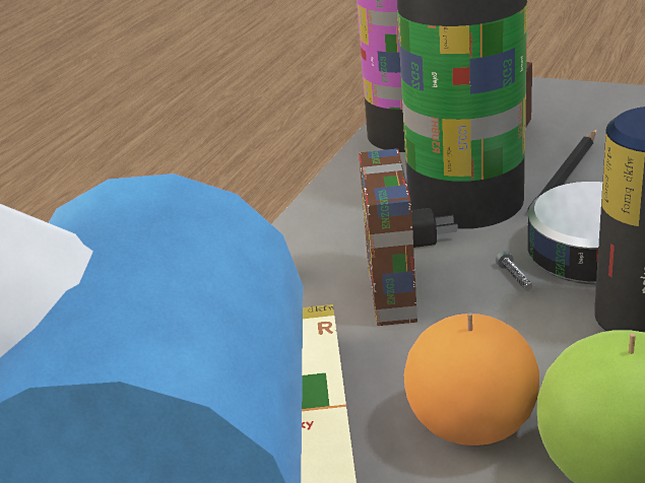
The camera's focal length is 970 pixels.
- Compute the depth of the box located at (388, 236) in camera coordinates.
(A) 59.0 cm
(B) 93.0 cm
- (A) 59.0 cm
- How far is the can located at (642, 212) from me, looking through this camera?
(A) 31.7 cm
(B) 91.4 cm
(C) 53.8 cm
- (C) 53.8 cm
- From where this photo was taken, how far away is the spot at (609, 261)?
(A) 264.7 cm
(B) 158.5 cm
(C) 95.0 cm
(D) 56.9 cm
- (D) 56.9 cm
